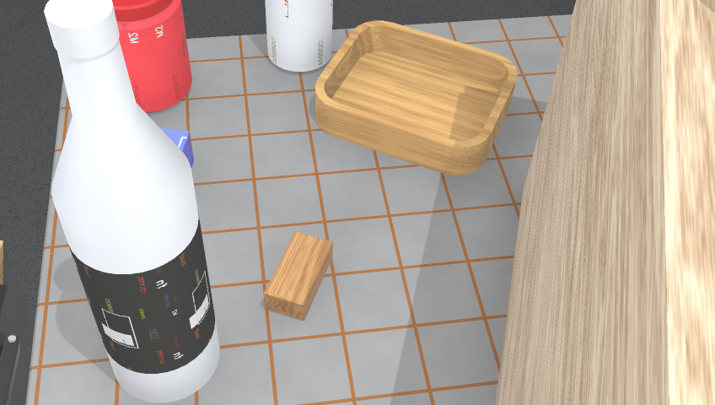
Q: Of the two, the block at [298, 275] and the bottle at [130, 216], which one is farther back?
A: the block
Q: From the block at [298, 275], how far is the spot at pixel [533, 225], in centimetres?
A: 17.8 centimeters
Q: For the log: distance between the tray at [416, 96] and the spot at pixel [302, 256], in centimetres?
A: 23.2 centimeters
